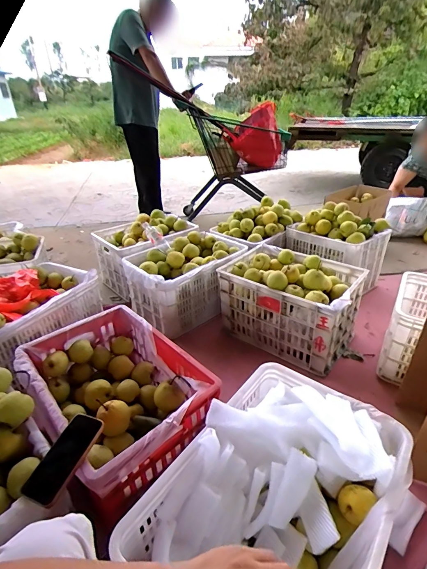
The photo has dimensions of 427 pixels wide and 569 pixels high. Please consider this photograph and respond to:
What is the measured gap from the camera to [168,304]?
4.331 ft

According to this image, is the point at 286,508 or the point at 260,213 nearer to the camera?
the point at 286,508

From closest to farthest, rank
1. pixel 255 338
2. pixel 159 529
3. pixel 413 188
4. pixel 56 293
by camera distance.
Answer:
pixel 159 529, pixel 56 293, pixel 255 338, pixel 413 188

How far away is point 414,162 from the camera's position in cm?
229.3

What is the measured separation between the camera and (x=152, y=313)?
4.676ft

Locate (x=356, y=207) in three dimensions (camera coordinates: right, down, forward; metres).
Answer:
(0.879, -0.474, 1.963)

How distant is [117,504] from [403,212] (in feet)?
7.49

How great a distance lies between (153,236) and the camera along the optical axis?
150.4cm

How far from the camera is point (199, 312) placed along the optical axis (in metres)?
1.46

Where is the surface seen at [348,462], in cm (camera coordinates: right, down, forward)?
(25.6, 33.7, 60.8)

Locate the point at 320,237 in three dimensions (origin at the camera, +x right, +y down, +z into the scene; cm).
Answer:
(51.1, -22.5, 153.1)

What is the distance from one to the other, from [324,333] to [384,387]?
0.946 feet

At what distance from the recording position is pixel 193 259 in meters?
1.48

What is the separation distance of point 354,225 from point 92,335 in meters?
1.24

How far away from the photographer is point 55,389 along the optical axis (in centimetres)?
90.8

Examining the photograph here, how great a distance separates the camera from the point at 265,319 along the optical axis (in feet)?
4.06

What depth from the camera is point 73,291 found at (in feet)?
3.98

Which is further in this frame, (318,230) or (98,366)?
(318,230)

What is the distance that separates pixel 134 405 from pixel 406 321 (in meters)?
0.87

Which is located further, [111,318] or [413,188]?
[413,188]

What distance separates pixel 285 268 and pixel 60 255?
1603 millimetres

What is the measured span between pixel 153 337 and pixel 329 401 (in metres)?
0.49

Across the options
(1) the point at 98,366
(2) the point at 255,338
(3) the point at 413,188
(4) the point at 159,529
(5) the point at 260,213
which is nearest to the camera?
(4) the point at 159,529
